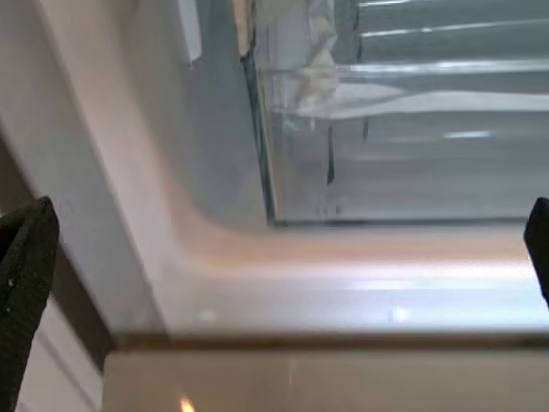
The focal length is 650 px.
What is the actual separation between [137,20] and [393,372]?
18.8 centimetres

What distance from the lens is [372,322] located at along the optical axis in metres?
0.305

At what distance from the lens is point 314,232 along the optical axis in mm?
285

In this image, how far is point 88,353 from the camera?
0.303 meters

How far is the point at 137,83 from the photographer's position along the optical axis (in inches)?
8.51

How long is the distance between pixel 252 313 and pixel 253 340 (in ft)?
0.061

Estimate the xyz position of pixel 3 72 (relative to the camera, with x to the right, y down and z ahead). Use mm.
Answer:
(-81, -40, 193)

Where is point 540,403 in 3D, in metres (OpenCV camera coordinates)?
(0.114, 0.085, 0.283)

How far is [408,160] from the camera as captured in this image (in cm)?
28.5

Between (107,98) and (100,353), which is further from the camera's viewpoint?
(100,353)

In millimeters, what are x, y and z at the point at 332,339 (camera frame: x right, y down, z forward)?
(27, 63, 312)

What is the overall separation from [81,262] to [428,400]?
0.162m

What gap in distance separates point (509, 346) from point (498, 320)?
0.017 metres

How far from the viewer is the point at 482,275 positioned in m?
0.283

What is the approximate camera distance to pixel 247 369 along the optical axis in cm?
29.8

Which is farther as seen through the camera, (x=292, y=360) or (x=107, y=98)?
(x=292, y=360)

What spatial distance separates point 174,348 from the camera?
319mm

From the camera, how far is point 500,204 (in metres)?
0.283

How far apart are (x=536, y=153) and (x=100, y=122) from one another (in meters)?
0.183

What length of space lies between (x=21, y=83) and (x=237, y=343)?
168mm
